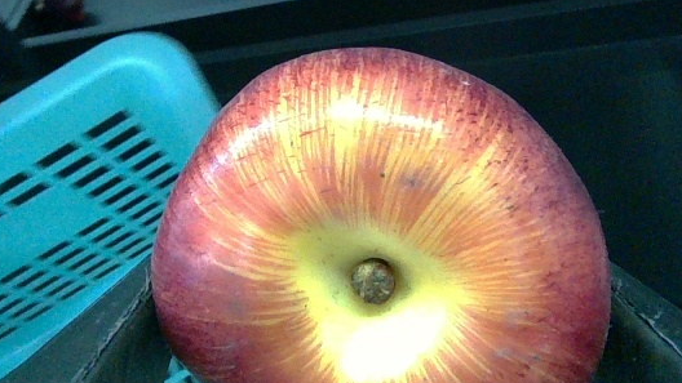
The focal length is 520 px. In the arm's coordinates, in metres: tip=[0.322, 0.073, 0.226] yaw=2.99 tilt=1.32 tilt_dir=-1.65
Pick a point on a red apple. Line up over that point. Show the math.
Red apple: at (377, 259)
Going straight down, the gripper lands at: (372, 262)
Gap right in the image ~ 0.004 m
Gap up in the image ~ -0.013 m
Image right, in the arm's axes = (cos(yaw), sin(yaw)) = (cos(2.99), sin(2.99)) = (-0.989, 0.151)
Image up, in the arm's axes = (-sin(yaw), cos(yaw)) = (-0.151, -0.989)
Move = gap right * image right + gap up * image up = 0.004 * (-0.989, 0.151) + (-0.013) * (-0.151, -0.989) = (-0.002, 0.013) m
Goal = tip + move = (0.322, 0.073) + (-0.002, 0.013) = (0.320, 0.086) m
Length of the move = sqrt((-0.002)**2 + 0.013**2) = 0.013 m
Lined up before moving (within 0.02 m)? 0.013 < 0.02, so yes
